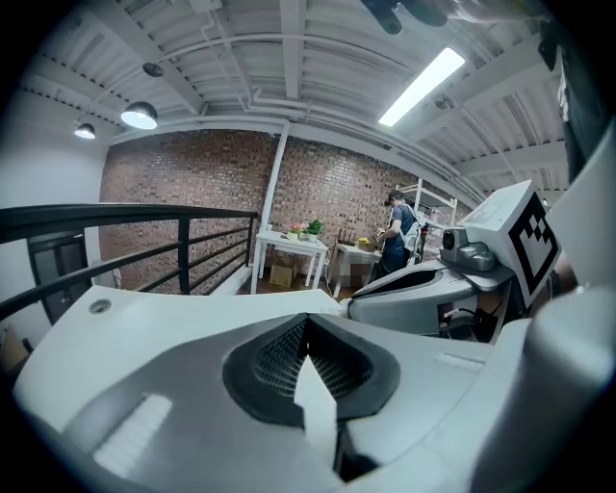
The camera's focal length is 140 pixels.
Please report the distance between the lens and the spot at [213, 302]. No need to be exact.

0.4 meters

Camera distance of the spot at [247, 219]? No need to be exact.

2.3 meters

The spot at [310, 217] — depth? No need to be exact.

2.4 meters

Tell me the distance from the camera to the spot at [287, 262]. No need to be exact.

2.4 meters

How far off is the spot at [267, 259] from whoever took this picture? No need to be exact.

2.4 meters

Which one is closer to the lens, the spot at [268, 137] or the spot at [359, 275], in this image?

the spot at [268, 137]

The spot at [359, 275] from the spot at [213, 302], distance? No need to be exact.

2.7 meters

